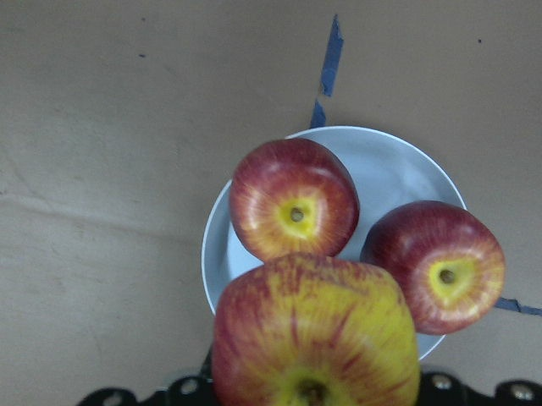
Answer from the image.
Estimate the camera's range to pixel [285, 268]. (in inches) About 4.9 inches.
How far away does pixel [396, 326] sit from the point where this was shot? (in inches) 4.5 inches or so.
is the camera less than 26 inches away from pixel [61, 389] yep
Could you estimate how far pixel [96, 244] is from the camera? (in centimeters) Around 28.5 centimeters.
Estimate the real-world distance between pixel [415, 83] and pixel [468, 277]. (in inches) It's about 5.2 inches.
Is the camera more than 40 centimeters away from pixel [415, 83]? nope
